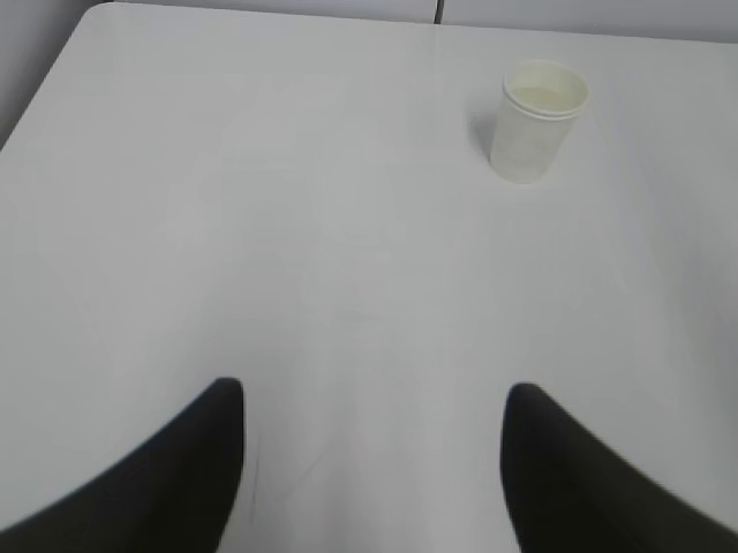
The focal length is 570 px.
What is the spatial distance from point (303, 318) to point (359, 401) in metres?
0.075

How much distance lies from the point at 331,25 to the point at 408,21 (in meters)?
0.095

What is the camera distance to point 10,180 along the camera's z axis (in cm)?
47.9

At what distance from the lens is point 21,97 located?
58.1 cm

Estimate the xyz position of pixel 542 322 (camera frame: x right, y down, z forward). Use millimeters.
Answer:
(128, 48, 422)

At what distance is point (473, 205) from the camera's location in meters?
0.495

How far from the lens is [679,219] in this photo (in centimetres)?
50.0

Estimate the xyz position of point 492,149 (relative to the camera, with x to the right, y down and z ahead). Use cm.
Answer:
(11.3, -9.9, 51.9)

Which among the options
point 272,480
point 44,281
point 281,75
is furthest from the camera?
point 281,75

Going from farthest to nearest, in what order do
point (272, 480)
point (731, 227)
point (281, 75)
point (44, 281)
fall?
point (281, 75), point (731, 227), point (44, 281), point (272, 480)

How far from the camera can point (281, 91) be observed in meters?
0.583

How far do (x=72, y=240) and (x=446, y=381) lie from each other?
30.5 cm

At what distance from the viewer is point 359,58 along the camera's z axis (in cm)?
63.0

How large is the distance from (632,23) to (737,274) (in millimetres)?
370

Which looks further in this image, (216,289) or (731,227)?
(731,227)

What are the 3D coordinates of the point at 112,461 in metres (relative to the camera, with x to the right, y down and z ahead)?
(-0.153, 0.122, 0.341)

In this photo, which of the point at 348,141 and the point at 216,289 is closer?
the point at 216,289

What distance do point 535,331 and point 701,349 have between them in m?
0.120

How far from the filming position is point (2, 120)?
555 millimetres

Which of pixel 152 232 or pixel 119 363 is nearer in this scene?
pixel 119 363

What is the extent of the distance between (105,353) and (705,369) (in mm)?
416

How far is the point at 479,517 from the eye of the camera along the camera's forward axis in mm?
333

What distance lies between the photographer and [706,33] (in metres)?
0.695
